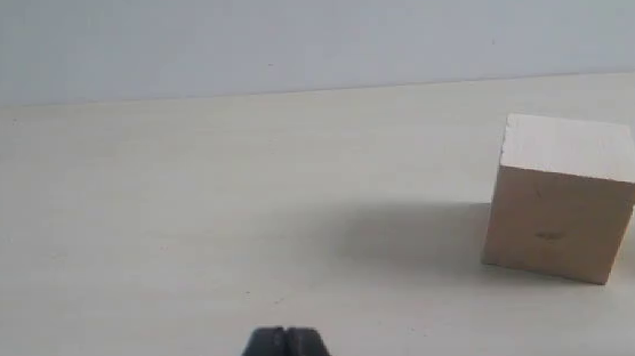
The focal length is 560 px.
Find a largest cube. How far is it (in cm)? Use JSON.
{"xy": [561, 195], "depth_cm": 34.5}
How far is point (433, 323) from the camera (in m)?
0.338
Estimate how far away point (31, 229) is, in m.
0.453
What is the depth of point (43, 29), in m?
0.612
